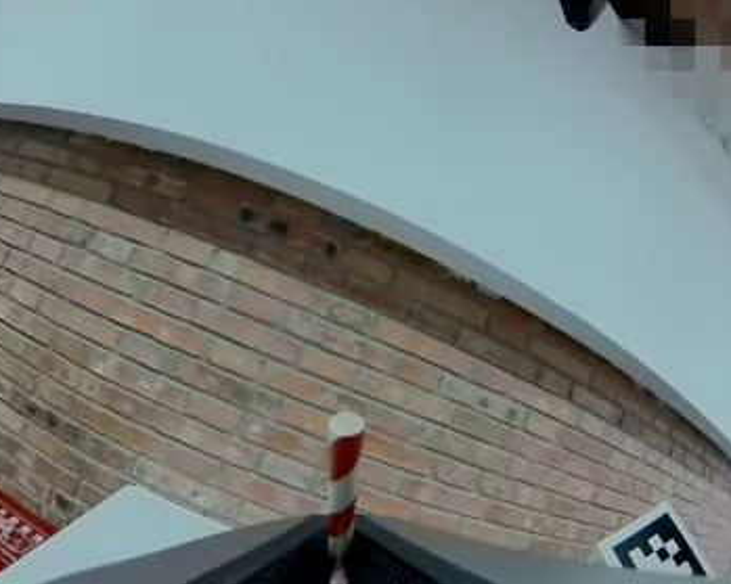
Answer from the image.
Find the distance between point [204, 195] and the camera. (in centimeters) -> 67 centimeters
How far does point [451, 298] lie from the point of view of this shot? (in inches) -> 29 inches
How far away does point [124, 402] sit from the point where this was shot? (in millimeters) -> 531 millimeters
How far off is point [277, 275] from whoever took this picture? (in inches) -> 26 inches
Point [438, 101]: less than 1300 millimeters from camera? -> yes
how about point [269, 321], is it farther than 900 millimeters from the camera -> no
